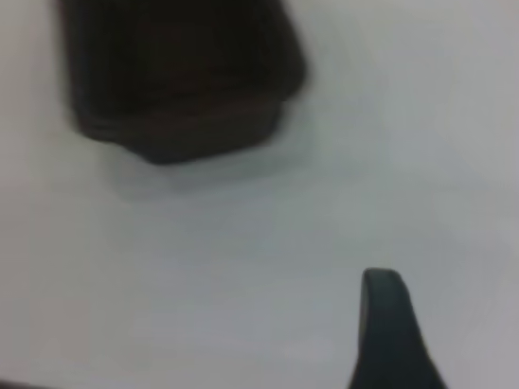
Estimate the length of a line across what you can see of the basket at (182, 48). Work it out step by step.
Physical size ≈ 17.5 cm
Opposite edges: (63, 49), (301, 49)
Apparent size = 301 - 63 = 238 px
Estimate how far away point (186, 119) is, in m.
0.397
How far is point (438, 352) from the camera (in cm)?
43.4
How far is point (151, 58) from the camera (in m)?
0.571
